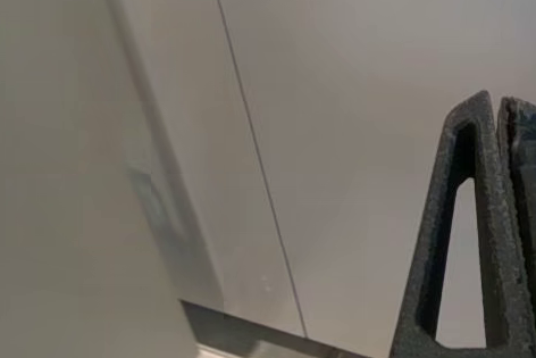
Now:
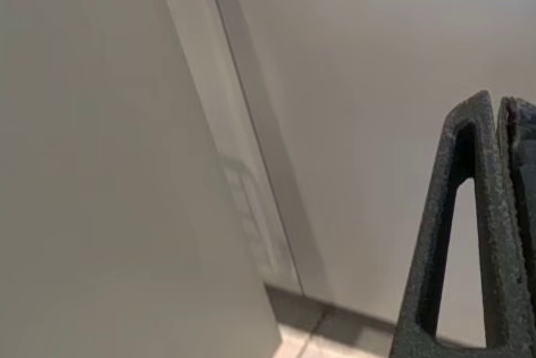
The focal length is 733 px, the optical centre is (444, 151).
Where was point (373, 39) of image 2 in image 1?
[379, 85]
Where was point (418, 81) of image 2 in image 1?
[422, 126]
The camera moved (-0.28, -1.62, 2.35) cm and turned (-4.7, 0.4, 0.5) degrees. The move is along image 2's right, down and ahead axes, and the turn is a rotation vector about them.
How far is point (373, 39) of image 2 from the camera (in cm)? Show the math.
Match in image 1: (379, 85)
Lens distortion: small
Without the rotation = (379, 85) rotated by (4.7, -0.4, -0.5) degrees = (372, 24)
Parallax in y = 24 - 39 = -15 px
Pixels from centre = 24 - 151 = -127 px
Depth = (focal length * move down - pixels from centre * move ahead) / parallax = (733 * (-1.62) - (-127) * 2.35) / (-15) = (-1187.46 - (-298.45)) / (-15) = -889.01 / (-15) = 59.3 cm
